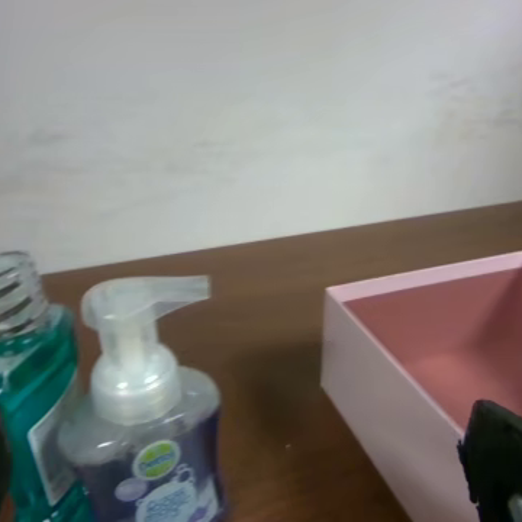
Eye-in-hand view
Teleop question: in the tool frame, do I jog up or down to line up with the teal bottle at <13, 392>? In the gripper's own frame, pointing straight at the teal bottle at <13, 392> requires the gripper to move down.
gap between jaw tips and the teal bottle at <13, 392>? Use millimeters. It's 164 mm.
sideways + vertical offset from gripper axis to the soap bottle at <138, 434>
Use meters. Go 0.047 m to the left and 0.097 m down.
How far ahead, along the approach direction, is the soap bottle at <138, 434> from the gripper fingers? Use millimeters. 91 mm forward.
